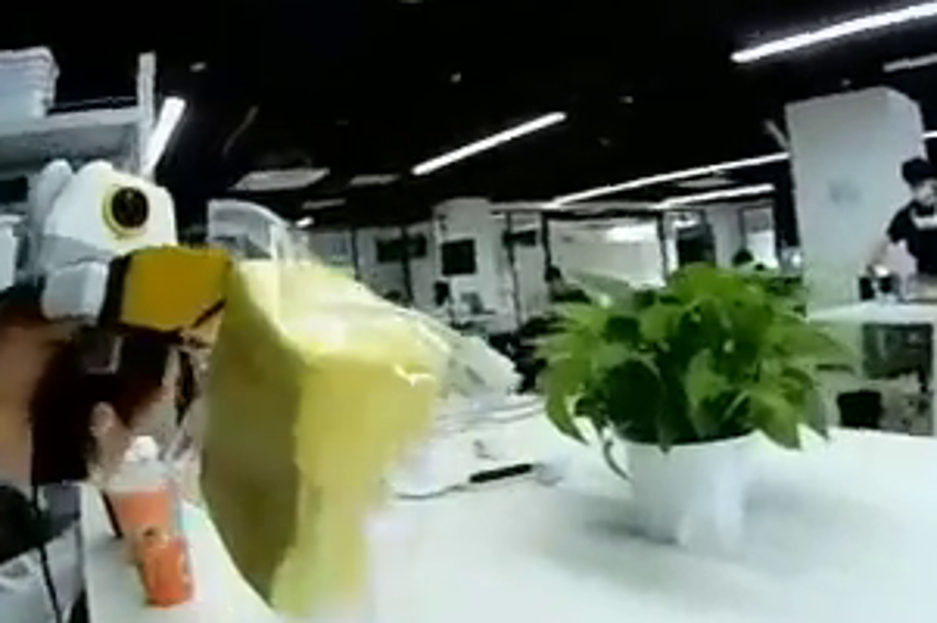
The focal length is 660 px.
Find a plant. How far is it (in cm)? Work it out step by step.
Location: (708, 356)
Edge pixels: (691, 266), (691, 443)
Size in pixels = 443 - 266 = 177 px
Physical size ≈ 19.1 cm
Depth = focal length × physical size / size in pixels = 660 × 19.1 / 177 = 71.2 cm
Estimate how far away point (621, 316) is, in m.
0.694
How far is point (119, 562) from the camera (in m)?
0.806
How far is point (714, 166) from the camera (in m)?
5.382
